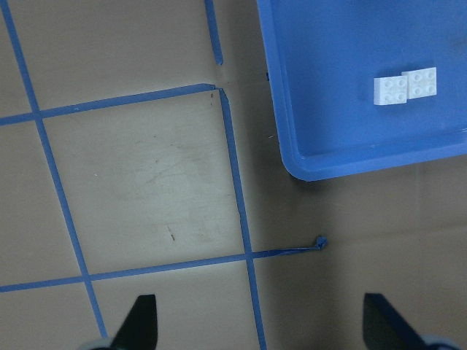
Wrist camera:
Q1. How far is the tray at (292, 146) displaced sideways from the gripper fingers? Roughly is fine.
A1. right by 6 cm

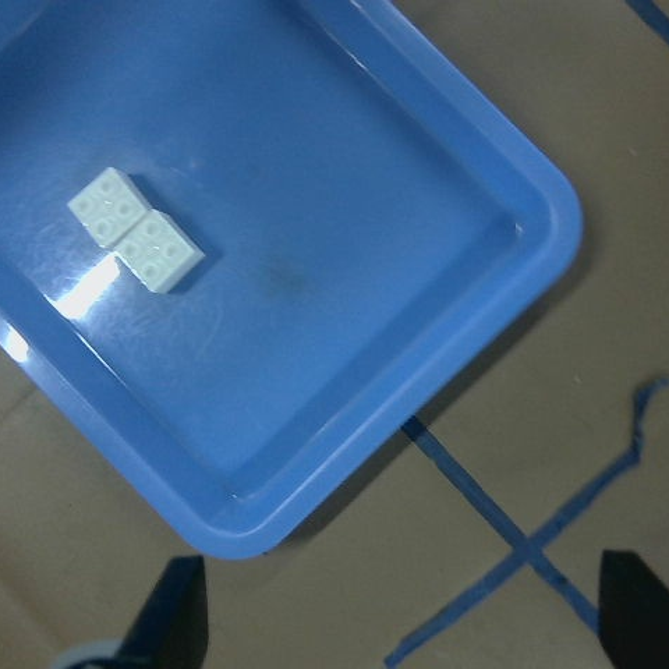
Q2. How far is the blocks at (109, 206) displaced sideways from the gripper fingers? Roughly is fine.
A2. left by 14 cm

